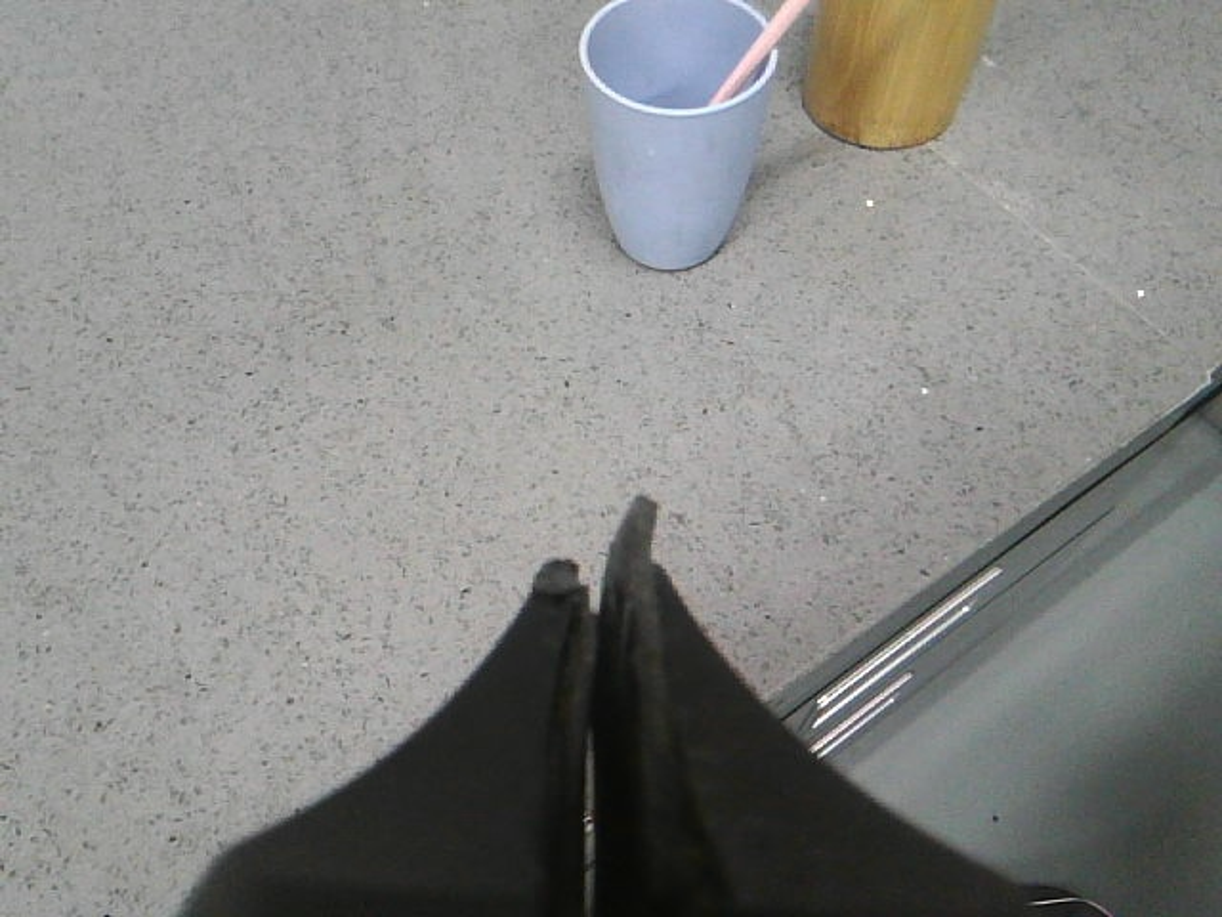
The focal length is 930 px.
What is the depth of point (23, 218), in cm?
47.8
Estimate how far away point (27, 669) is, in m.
0.352
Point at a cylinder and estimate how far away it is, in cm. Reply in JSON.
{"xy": [888, 71], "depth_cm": 44.9}
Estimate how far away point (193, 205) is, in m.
0.480
